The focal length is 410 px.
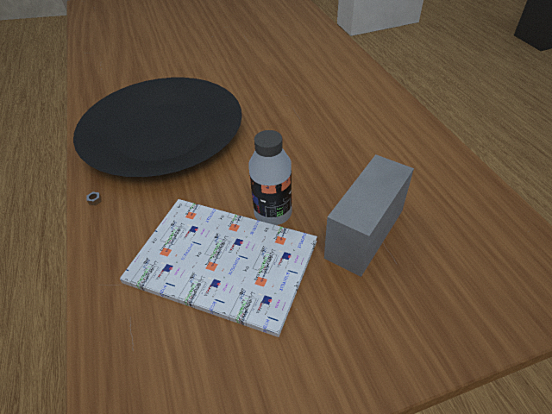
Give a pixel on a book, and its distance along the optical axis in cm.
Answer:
(223,265), 46.0 cm

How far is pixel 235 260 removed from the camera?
46.4 cm

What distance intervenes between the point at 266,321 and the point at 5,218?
183.4cm

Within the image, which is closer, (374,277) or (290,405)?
(290,405)

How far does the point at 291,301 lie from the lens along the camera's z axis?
42.6 centimetres

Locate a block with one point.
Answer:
(366, 214)

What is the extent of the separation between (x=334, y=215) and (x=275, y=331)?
5.09 inches

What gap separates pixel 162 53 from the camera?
2.700 feet

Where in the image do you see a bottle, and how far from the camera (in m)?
(271,178), 0.450 m

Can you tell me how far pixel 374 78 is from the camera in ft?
2.391

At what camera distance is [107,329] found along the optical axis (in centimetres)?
42.2

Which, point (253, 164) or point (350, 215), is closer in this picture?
point (350, 215)

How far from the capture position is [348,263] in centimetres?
45.1

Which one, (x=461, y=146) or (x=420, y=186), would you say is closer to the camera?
(x=420, y=186)

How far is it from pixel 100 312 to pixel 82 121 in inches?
13.24

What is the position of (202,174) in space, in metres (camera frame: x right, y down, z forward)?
(-0.103, -0.045, 0.576)

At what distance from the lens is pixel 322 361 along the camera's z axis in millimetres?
391

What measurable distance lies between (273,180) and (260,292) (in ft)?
0.397

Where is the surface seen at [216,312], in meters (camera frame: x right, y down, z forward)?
(-0.061, 0.108, 0.422)

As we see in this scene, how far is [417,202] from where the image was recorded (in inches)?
20.67

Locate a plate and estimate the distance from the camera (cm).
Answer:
[157,127], 64.9 cm
